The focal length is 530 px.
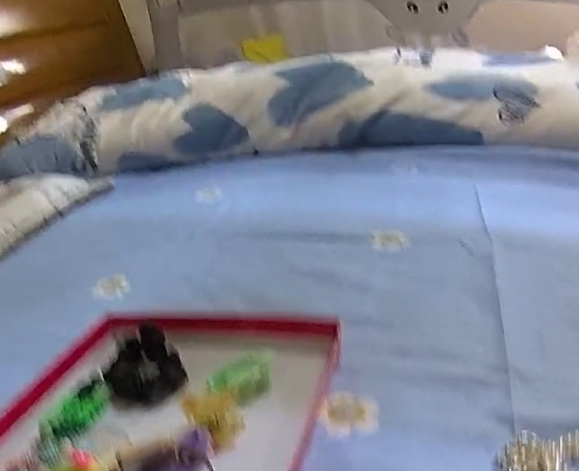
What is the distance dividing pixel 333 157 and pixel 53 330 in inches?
24.92

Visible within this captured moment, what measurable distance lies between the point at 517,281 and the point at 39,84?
54.06 inches

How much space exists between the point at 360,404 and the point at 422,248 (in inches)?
10.69

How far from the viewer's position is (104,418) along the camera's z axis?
0.338m

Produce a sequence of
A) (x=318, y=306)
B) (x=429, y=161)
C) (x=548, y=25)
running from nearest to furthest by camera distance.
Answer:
(x=318, y=306)
(x=429, y=161)
(x=548, y=25)

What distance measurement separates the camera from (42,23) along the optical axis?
141.2cm

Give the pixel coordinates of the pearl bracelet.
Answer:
[565, 469]

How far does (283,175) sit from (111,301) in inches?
17.16

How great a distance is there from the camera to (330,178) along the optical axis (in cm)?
85.2

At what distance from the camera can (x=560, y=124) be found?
2.898 ft

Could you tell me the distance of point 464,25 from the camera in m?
1.540

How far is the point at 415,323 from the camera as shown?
1.420 ft

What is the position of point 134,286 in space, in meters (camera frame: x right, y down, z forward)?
(-0.170, 0.054, 0.559)

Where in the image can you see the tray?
[295,433]

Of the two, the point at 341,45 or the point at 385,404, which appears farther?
the point at 341,45

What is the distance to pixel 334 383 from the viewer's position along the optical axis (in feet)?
1.195

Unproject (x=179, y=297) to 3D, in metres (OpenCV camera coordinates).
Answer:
(-0.112, 0.063, 0.523)

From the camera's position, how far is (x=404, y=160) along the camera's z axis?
3.031ft

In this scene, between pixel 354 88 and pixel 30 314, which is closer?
pixel 30 314
